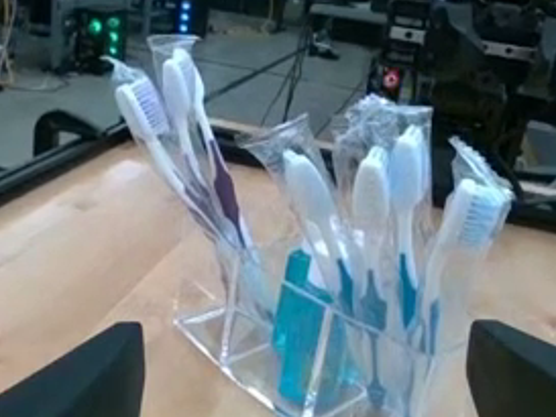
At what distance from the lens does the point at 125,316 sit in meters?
0.423

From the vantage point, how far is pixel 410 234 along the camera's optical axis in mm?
301

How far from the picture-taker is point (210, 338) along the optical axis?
0.417m

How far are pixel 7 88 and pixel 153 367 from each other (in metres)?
3.411

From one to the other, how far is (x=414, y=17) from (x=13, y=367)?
40.5 centimetres

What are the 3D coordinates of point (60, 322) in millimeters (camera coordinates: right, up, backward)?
(-138, -72, -407)

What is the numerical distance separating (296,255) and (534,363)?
0.273m

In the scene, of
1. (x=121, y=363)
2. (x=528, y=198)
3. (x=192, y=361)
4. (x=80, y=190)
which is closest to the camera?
(x=121, y=363)

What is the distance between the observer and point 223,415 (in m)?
0.353

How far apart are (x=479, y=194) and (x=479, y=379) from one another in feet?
0.633

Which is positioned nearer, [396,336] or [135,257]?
[396,336]

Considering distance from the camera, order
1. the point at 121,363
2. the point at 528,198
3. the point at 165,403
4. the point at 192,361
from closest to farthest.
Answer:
1. the point at 121,363
2. the point at 165,403
3. the point at 192,361
4. the point at 528,198

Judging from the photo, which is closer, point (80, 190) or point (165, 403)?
point (165, 403)

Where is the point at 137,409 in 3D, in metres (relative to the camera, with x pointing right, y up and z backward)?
(-0.022, -0.031, -0.099)

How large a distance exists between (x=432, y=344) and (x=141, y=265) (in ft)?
0.823

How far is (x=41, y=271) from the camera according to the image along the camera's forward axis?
45.8 cm

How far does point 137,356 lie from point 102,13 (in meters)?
3.919

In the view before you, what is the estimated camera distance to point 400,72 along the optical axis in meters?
0.568

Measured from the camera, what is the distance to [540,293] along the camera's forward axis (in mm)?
542

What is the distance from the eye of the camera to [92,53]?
3.758 m

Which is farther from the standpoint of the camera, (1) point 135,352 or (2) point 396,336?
(2) point 396,336

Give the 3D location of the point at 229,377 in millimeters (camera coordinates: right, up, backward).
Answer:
(-29, -100, -385)

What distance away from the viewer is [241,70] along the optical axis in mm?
3459
